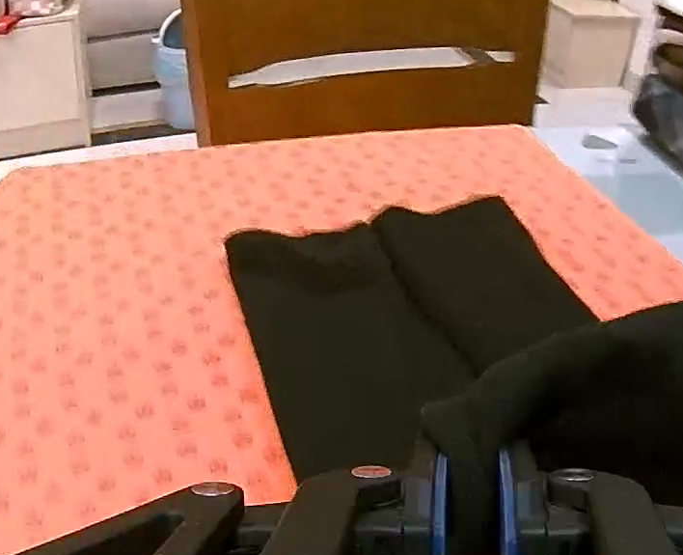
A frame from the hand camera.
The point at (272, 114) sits 74.5 cm from the camera.
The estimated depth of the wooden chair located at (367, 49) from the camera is 76.9 cm.
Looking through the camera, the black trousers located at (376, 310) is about 42.6 cm away.
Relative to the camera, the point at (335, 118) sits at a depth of 78.6 cm.
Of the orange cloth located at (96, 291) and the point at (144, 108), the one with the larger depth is the point at (144, 108).
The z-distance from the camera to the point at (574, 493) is 10.0 cm.
